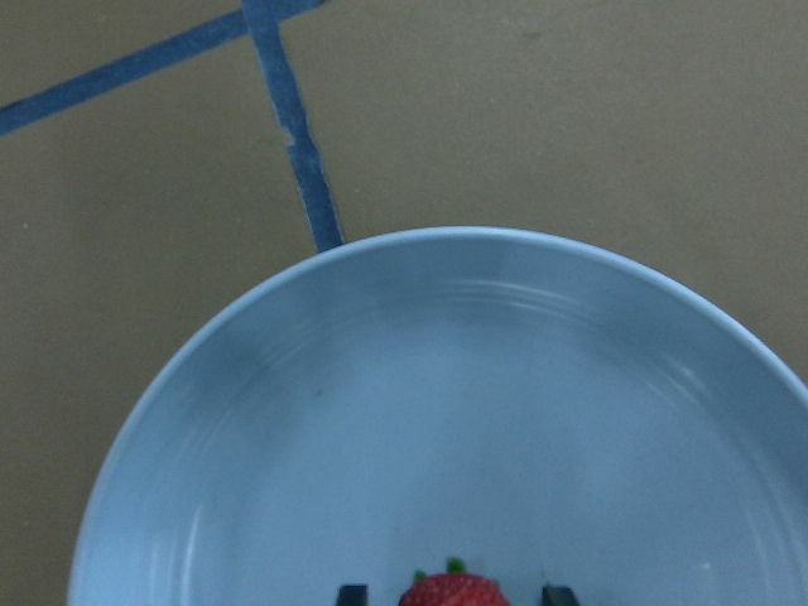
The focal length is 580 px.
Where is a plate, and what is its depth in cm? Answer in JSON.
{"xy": [380, 378], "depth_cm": 16.8}
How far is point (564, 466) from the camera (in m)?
0.158
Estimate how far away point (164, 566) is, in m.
0.162
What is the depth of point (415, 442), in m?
0.165
